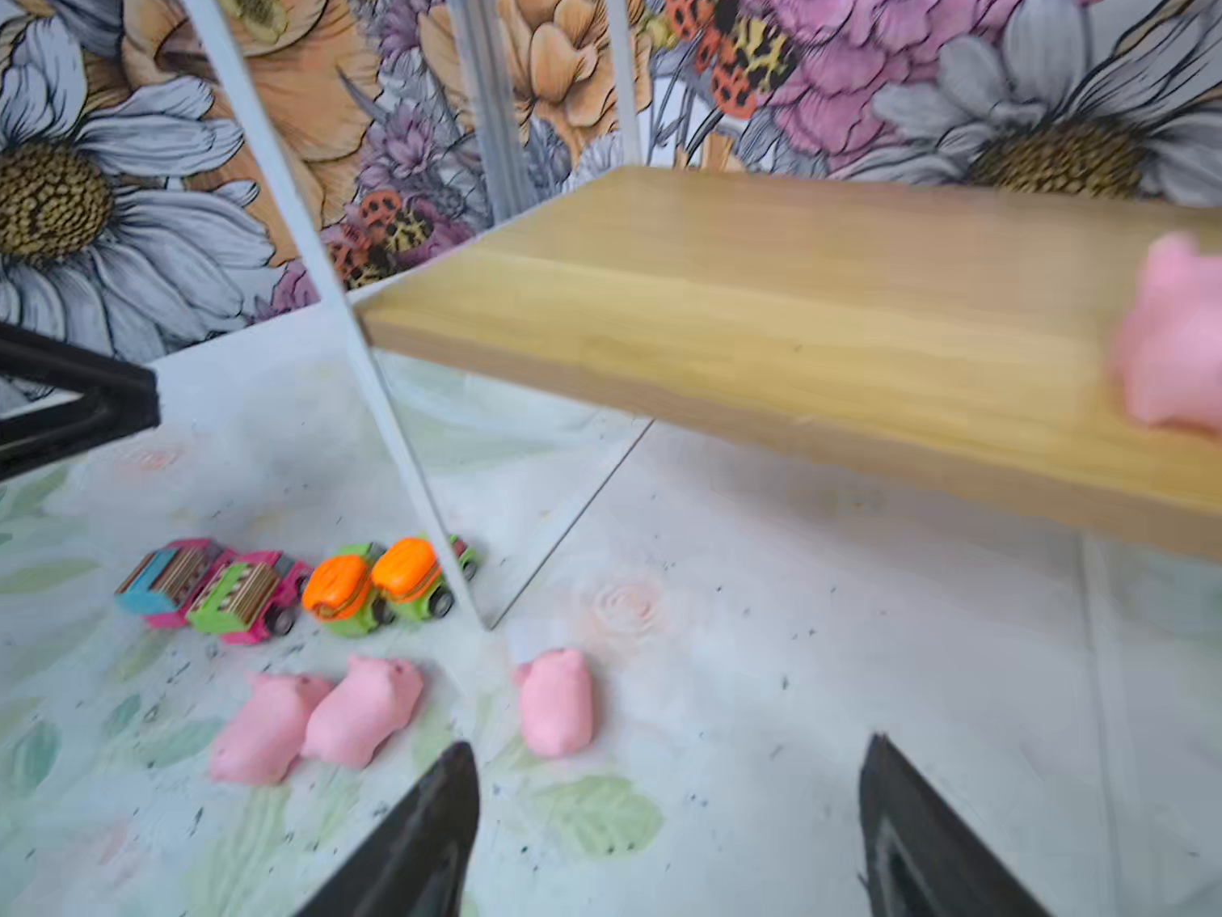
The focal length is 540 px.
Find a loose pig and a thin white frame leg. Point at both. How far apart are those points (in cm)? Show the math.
Loose pig: pixel (554, 703), depth ≈ 22.6 cm
Thin white frame leg: pixel (402, 453), depth ≈ 21.4 cm
Difference across the image ≈ 11.3 cm
Depth difference = 22.6 − 21.4 = 1.2 cm
Distance = √(difference across the image² + depth difference²) = √(11.3² + 1.2²) = 11.4 cm
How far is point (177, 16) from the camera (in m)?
0.488
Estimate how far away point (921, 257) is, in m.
0.194
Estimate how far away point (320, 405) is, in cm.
44.7
